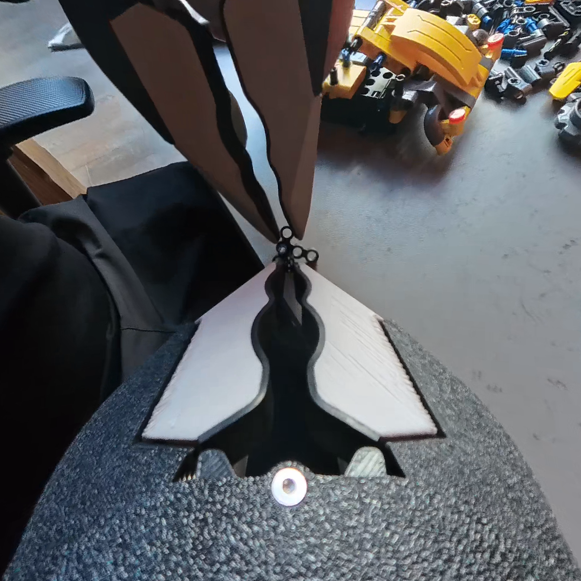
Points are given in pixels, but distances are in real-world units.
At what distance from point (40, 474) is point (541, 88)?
0.411 m

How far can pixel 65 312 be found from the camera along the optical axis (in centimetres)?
22.8

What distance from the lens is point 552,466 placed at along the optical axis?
112 millimetres

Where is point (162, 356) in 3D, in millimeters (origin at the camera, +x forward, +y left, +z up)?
(83, 36, -18)

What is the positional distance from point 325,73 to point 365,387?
0.118 metres

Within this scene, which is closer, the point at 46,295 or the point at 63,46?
the point at 46,295

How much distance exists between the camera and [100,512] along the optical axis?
0.167ft

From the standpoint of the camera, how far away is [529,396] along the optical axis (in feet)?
0.405

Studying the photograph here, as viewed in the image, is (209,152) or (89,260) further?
(89,260)

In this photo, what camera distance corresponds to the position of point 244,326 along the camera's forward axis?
0.309 ft

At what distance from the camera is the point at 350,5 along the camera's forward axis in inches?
4.41

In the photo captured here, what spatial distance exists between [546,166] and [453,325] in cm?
11.7

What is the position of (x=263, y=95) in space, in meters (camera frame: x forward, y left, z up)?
(0.113, 0.010, 0.073)

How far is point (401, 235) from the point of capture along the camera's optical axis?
0.168 meters

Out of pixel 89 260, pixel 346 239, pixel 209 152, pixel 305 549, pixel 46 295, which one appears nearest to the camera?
pixel 305 549

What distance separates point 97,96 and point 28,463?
207.2cm

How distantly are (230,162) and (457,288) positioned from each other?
0.123 metres

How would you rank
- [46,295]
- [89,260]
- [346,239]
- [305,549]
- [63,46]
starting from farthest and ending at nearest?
[63,46] > [89,260] > [46,295] > [346,239] > [305,549]

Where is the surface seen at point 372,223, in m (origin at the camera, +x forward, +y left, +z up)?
(0.175, -0.048, 0.039)

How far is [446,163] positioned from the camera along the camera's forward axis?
0.186 meters

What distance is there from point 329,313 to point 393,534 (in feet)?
0.205

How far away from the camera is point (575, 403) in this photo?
0.392 feet

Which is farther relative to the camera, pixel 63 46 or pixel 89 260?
pixel 63 46
